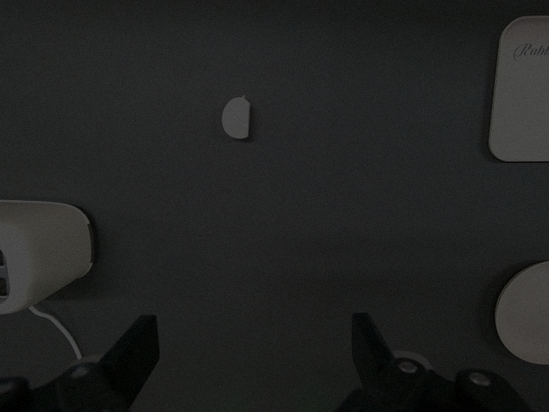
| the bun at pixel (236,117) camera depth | 519 mm |
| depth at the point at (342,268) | 590 mm |
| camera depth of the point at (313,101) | 541 mm |
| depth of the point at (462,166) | 557 mm |
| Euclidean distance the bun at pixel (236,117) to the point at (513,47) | 452 mm |
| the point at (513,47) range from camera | 523 mm |
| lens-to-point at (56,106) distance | 544 mm |
